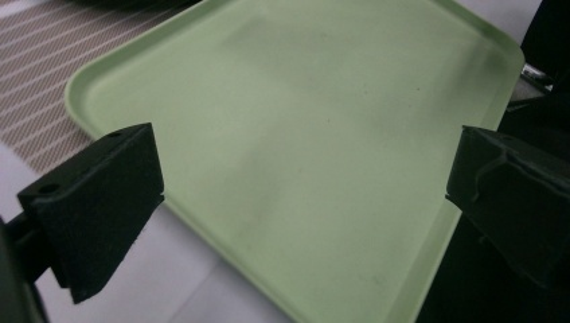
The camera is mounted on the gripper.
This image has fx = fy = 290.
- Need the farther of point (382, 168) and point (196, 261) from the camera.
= point (382, 168)
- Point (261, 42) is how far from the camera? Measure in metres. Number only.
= 0.257
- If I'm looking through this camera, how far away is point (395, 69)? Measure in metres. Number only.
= 0.280
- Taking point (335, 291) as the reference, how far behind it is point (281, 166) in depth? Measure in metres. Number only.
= 0.030
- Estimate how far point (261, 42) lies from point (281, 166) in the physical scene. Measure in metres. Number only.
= 0.120
